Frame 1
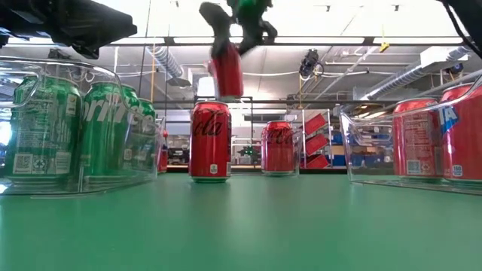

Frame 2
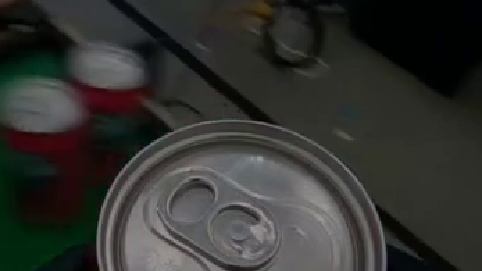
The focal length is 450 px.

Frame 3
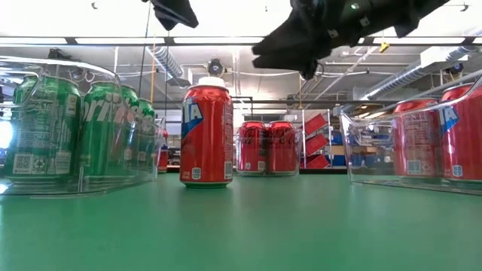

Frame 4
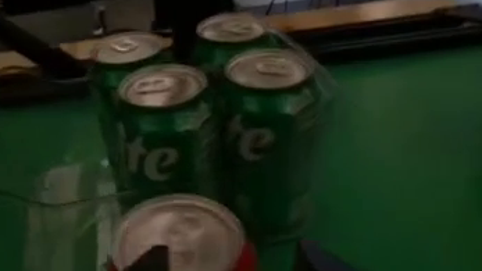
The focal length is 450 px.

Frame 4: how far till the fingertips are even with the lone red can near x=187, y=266 2 in along the approach axis.
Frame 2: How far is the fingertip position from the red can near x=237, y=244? Around 1 in to the red can near x=237, y=244.
